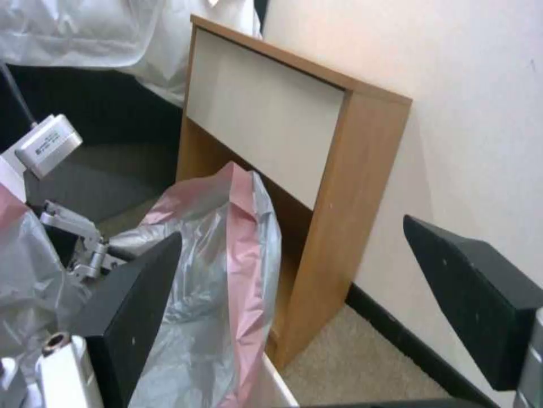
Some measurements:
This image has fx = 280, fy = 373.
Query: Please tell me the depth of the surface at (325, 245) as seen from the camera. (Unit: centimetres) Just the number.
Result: 50.5
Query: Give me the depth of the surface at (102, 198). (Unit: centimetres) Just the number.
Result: 69.8
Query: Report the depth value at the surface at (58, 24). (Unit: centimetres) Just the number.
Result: 43.2
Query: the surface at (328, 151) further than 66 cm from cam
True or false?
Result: False.
